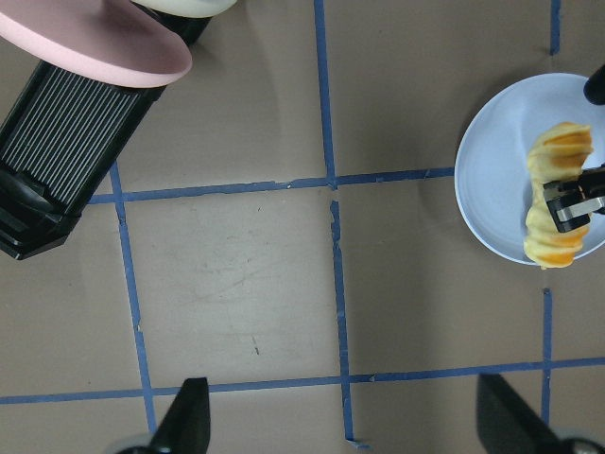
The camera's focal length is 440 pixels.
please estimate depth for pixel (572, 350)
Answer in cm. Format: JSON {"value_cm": 51.9}
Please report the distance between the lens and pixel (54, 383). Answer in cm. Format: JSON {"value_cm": 52.7}
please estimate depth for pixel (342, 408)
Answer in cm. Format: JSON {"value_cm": 53.2}
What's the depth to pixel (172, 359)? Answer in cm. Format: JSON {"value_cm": 52.1}
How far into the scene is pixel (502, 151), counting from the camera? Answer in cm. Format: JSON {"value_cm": 47.5}
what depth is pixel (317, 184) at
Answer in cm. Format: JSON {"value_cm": 48.4}
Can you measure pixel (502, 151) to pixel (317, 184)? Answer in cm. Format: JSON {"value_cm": 20.4}
